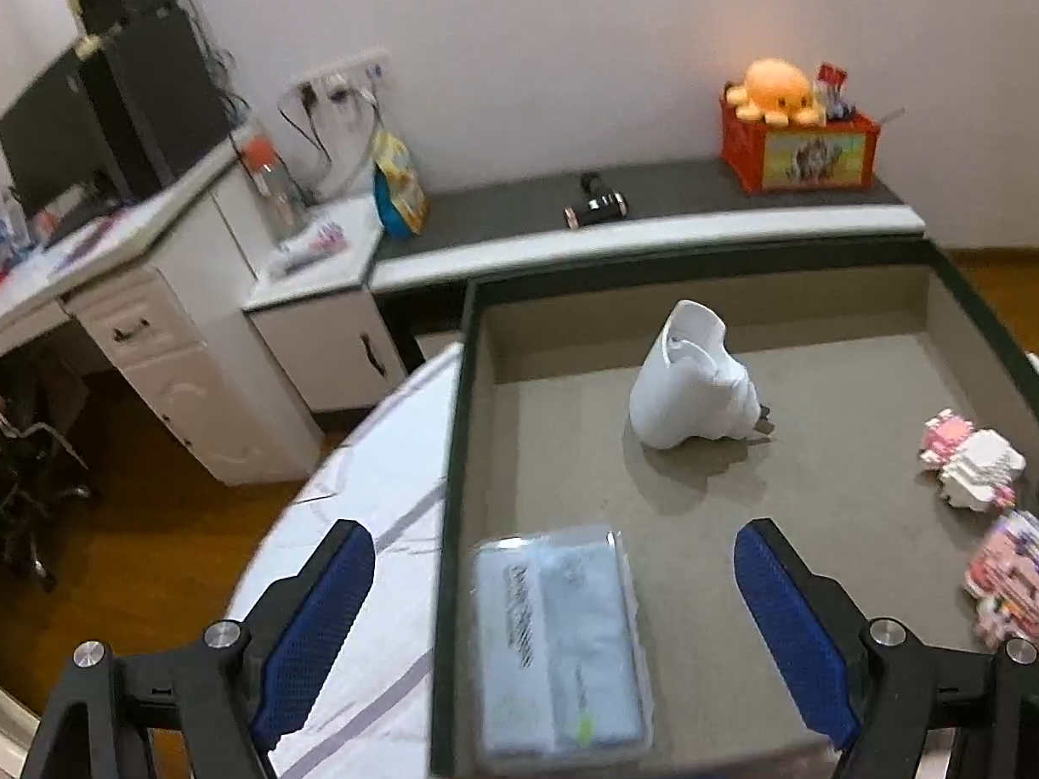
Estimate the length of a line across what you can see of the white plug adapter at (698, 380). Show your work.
True span ≈ 5.8 cm
Endpoints: (628, 416), (737, 361)
Span in pixels = √((737 - 628)² + (416 - 361)²) = 122 px
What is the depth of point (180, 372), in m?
0.893
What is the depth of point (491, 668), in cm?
16.2
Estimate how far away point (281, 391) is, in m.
1.108
